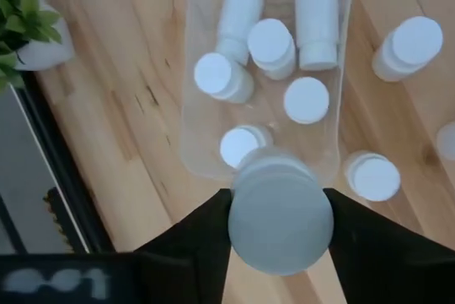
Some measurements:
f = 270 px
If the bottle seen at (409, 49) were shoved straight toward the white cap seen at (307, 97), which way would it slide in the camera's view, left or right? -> left
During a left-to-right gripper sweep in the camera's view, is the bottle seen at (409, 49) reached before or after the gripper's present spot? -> after
